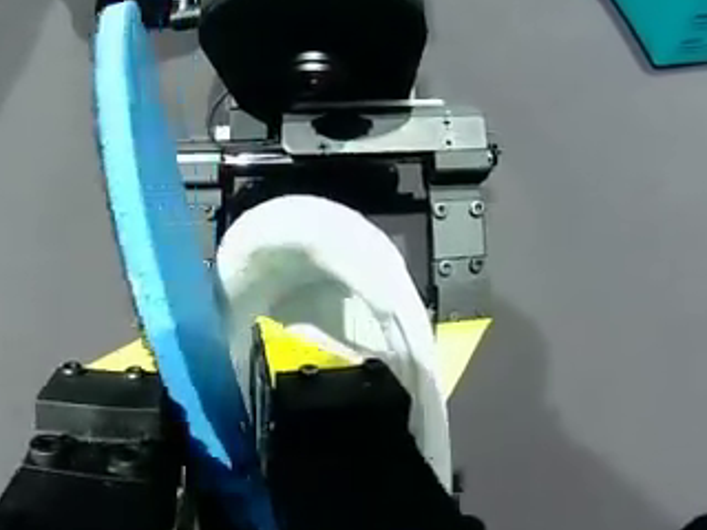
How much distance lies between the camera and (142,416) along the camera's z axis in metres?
0.075

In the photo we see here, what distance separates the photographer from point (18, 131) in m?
0.261

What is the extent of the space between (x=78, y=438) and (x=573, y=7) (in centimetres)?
35.3

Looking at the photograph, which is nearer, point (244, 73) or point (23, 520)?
point (23, 520)

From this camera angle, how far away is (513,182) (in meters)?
0.234

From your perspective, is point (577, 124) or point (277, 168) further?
point (577, 124)

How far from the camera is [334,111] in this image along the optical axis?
0.514ft

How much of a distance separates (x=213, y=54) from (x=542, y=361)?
18.9 centimetres

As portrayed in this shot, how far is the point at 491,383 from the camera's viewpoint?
20.4cm

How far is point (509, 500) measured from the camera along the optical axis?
0.186m

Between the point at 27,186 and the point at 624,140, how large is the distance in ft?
1.217

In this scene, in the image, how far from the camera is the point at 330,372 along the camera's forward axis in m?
0.095

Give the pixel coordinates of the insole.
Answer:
[135, 177]

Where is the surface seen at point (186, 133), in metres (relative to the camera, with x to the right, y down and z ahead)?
(-0.096, -0.076, 0.252)

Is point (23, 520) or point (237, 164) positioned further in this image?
point (237, 164)

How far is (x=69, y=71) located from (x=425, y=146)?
0.277 metres

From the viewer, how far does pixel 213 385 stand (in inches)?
3.41

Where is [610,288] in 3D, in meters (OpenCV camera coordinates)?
(0.132, 0.019, 0.213)
